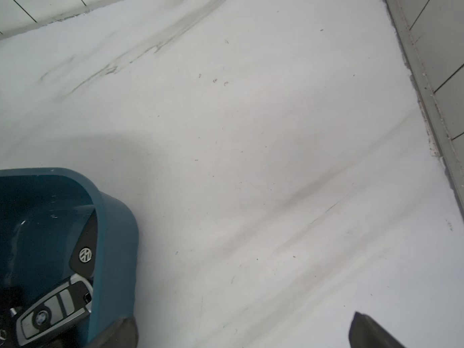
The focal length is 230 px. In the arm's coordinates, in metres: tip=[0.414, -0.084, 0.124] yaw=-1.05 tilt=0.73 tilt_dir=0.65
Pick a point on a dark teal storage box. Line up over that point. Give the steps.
Dark teal storage box: at (7, 221)
Spot straight below the gripper: (255, 295)
Error right in the picture ≈ -0.252 m
Error up in the picture ≈ 0.061 m
Picture right, in the arm's axes = (cos(yaw), sin(yaw)) = (cos(-1.05), sin(-1.05)) = (0.498, -0.867)
Picture up, in the arm's axes = (-sin(yaw), cos(yaw)) = (0.867, 0.498)
Move = error right * picture right + error up * picture up = -0.252 * (0.498, -0.867) + 0.061 * (0.867, 0.498) = (-0.073, 0.249) m
New position = tip + move = (0.414, -0.084) + (-0.073, 0.249) = (0.341, 0.165) m
Length of the move = sqrt((-0.073)^2 + 0.249^2) = 0.259 m
Lined up before moving (within 0.02 m)? 0.259 >= 0.02, so no
